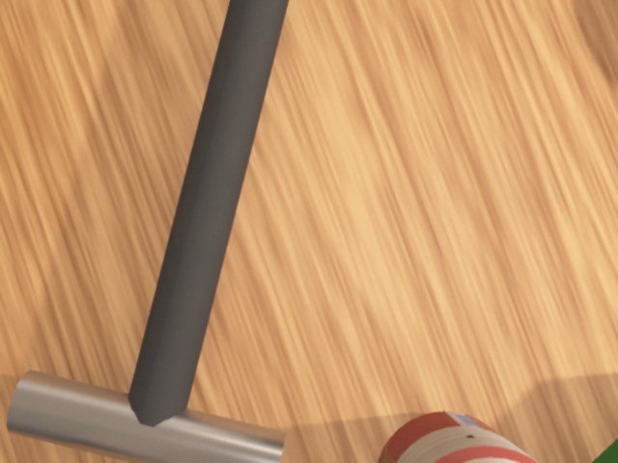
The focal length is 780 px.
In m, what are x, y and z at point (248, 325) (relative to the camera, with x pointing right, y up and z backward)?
(-0.026, -0.041, -0.341)

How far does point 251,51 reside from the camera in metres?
0.33

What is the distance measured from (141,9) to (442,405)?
0.22 meters

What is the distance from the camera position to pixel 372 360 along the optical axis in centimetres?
34.0

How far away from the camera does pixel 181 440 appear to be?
0.31 metres

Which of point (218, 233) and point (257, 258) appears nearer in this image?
point (218, 233)

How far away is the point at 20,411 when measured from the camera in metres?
0.31

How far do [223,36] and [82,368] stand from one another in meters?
0.15

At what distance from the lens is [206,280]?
320 millimetres

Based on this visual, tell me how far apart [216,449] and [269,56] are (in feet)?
0.54

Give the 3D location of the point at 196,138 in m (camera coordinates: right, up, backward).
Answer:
(-0.047, 0.039, -0.327)

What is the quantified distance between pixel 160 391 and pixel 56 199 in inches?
3.91

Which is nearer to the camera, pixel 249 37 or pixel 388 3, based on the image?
pixel 249 37

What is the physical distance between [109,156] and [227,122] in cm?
6.1

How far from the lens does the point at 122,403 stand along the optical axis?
1.040ft

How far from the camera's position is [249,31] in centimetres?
32.5

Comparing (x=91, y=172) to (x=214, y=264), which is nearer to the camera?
(x=214, y=264)

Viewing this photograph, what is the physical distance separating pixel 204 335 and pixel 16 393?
0.08m

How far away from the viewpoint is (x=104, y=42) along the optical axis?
0.35 metres

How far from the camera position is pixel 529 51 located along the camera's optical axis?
13.80 inches

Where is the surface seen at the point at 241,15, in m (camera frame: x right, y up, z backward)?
(-0.028, 0.090, -0.326)
